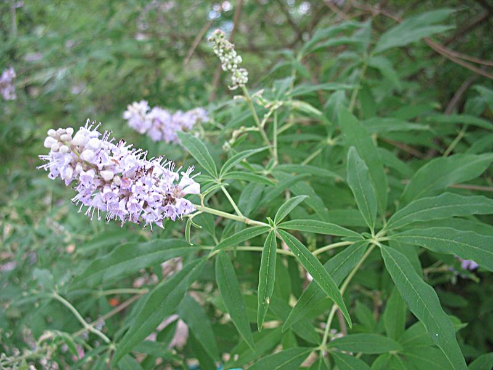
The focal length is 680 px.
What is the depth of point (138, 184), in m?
0.315
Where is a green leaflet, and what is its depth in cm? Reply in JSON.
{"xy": [132, 259], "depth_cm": 37.2}
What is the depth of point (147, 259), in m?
0.369
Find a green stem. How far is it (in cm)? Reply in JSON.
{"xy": [342, 293], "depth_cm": 40.8}
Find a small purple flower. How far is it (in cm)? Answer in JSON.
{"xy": [118, 177], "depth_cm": 31.6}
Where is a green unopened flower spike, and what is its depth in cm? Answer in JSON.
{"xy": [228, 58], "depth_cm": 39.2}
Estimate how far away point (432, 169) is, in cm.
39.8
